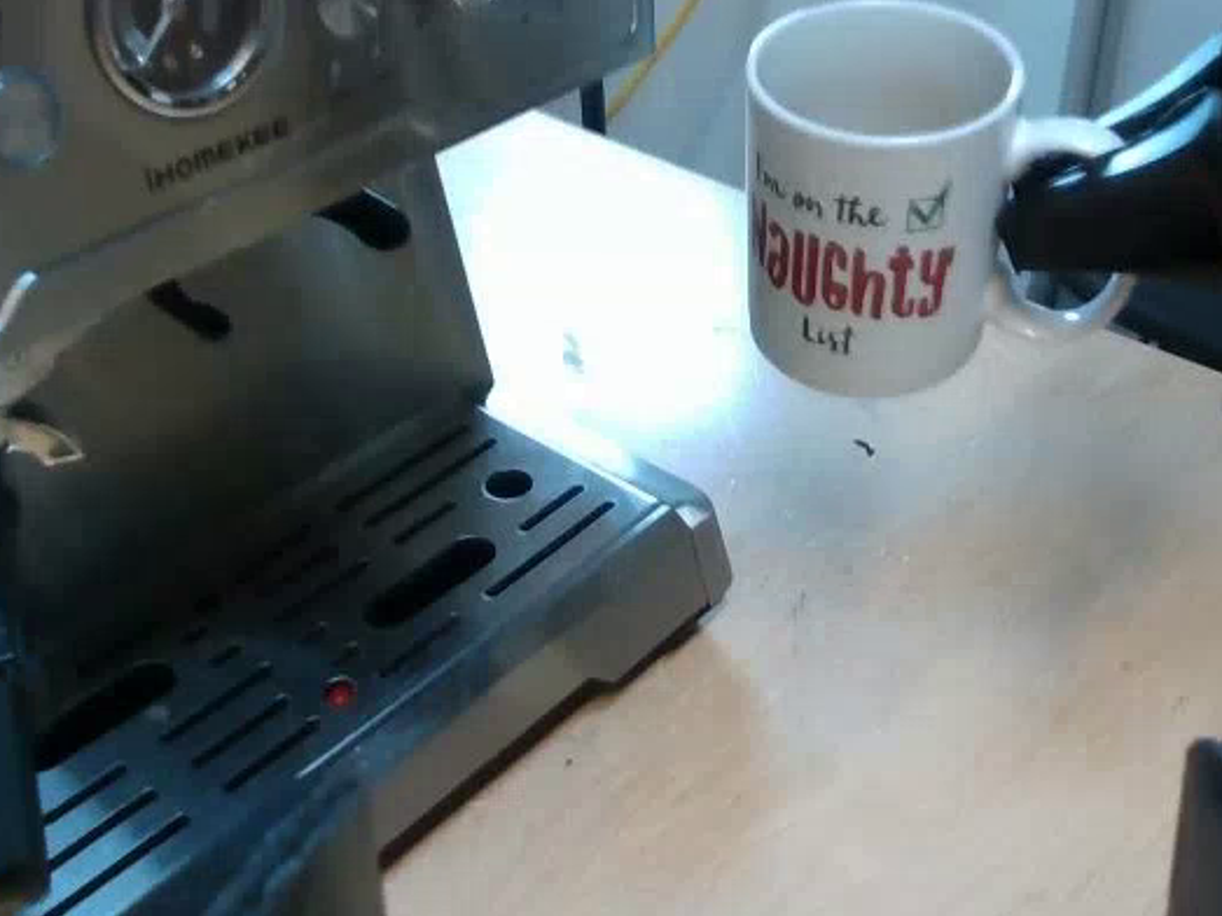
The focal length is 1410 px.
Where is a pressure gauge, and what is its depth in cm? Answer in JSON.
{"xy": [181, 19], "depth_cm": 30.5}
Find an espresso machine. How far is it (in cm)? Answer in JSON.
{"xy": [246, 370], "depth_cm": 48.3}
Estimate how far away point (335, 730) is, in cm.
44.5
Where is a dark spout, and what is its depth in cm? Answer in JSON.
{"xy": [363, 218], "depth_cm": 43.2}
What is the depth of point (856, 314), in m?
0.425
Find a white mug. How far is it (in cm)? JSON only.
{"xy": [882, 195], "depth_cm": 39.0}
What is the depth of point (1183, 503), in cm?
62.7
